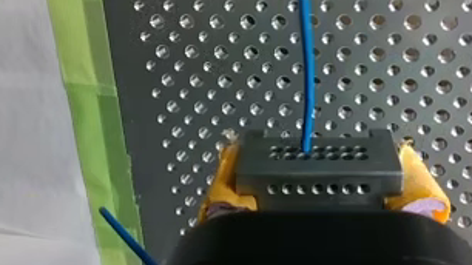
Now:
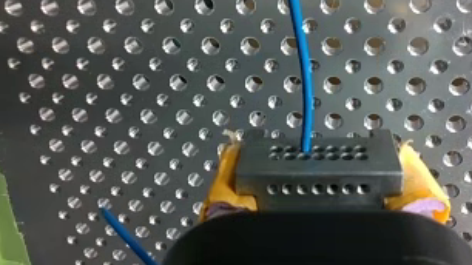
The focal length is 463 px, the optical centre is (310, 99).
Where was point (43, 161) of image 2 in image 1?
[165, 144]
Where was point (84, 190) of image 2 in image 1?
[195, 169]
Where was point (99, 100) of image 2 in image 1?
[217, 96]
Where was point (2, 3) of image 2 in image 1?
[148, 18]
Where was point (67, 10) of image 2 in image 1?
[200, 24]
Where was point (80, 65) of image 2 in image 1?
[205, 67]
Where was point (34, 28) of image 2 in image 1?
[171, 38]
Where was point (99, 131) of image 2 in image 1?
[214, 121]
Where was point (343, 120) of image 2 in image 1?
[416, 114]
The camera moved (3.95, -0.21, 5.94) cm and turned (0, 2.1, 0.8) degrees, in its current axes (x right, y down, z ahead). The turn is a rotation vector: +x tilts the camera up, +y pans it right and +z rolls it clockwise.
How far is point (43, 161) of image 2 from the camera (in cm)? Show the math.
In image 1: (165, 144)
Lens distortion: small
Without the rotation = (165, 144) rotated by (0, -2.1, -0.8) degrees = (147, 147)
Parallax in x = 147 - 43 = 104 px
Pixels from centre = 147 - 310 = -163 px
Depth = (focal length × move right - pixels from centre × move ahead) / parallax = (463 × 3.95 - (-163) × 5.94) / 104 = (1828.85 - (-968.22)) / 104 = 2797.07 / 104 = 26.9 cm
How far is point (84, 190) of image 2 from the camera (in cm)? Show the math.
In image 1: (195, 169)
Lens distortion: small
Without the rotation = (195, 169) rotated by (0, -2.1, -0.8) degrees = (178, 171)
Parallax in x = 178 - 84 = 94 px
Pixels from centre = 178 - 310 = -132 px
Depth = (focal length × move right - pixels from centre × move ahead) / parallax = (463 × 3.95 - (-132) × 5.94) / 94 = (1828.85 - (-784.08)) / 94 = 2612.93 / 94 = 27.8 cm
